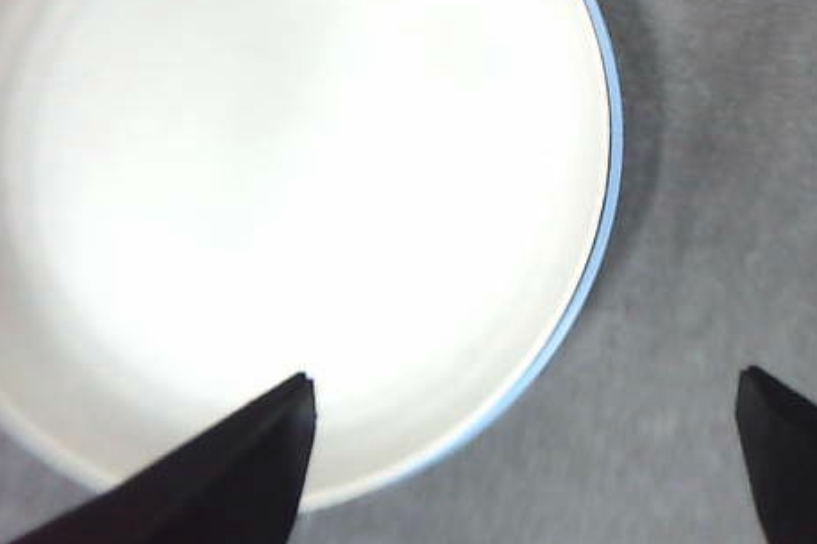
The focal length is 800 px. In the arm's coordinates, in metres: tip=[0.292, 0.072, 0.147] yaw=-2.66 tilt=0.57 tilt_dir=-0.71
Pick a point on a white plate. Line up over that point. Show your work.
White plate: pixel (283, 117)
Spot straight below the gripper: (620, 366)
Offset right in the picture ≈ -0.107 m
Offset up in the picture ≈ 0.078 m
Picture right, in the arm's axes = (cos(yaw), sin(yaw)) = (cos(-2.66), sin(-2.66)) = (-0.886, -0.463)
Picture up, in the arm's axes = (-sin(yaw), cos(yaw)) = (0.463, -0.886)
Move = offset right × picture right + offset up × picture up = -0.107 × (-0.886, -0.463) + 0.078 × (0.463, -0.886) = (0.131, -0.020) m
New position = tip + move = (0.292, 0.072) + (0.131, -0.020) = (0.423, 0.052) m
Distance to move = √(0.131² + (-0.020)²) = 0.133 m
Lined up already (within 0.02 m)? 0.133 ≥ 0.02, so no
